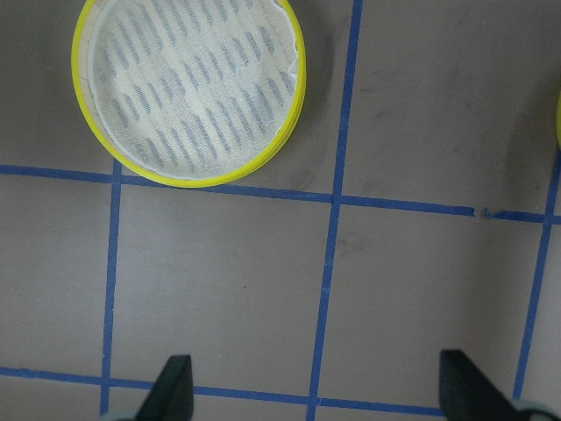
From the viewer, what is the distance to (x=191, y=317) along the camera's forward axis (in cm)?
46.7

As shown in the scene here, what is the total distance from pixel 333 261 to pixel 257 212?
102 millimetres

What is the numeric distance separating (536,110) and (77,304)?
556 mm

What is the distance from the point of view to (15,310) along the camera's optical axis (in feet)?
1.536

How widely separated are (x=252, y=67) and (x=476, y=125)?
247 millimetres

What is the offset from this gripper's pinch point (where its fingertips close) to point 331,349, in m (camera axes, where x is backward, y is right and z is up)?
(-0.310, 0.042, -0.104)

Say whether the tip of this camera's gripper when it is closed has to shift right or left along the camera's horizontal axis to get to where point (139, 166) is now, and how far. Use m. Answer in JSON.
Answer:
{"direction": "left", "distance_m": 0.158}

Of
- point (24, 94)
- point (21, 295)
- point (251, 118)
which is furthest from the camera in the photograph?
point (21, 295)

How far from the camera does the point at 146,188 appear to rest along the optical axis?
17.67 inches

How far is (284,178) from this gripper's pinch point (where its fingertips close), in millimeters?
302

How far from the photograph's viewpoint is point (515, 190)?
0.447m

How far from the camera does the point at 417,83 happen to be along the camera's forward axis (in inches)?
17.08

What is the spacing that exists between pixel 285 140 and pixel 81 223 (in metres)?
0.248

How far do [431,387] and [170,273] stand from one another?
33.2 cm

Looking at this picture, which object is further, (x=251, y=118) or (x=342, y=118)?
(x=342, y=118)

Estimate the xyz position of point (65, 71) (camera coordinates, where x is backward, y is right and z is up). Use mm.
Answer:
(-433, -237, 146)

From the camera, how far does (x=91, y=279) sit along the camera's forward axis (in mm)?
463

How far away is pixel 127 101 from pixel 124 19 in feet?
0.265

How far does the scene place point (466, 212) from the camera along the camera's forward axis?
450mm

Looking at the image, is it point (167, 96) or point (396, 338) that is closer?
point (167, 96)

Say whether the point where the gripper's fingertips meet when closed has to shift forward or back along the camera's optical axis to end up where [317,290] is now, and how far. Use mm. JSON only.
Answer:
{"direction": "forward", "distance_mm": 302}

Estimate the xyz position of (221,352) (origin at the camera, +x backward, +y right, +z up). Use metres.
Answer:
(-0.471, -0.075, -0.168)

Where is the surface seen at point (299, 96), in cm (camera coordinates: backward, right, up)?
(-39.2, 1.3, 10.7)

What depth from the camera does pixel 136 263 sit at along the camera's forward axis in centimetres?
46.0

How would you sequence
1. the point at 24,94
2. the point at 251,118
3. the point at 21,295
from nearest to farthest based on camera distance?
1. the point at 251,118
2. the point at 24,94
3. the point at 21,295

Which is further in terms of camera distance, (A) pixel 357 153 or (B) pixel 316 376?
(B) pixel 316 376

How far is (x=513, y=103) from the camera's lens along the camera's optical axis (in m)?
0.436
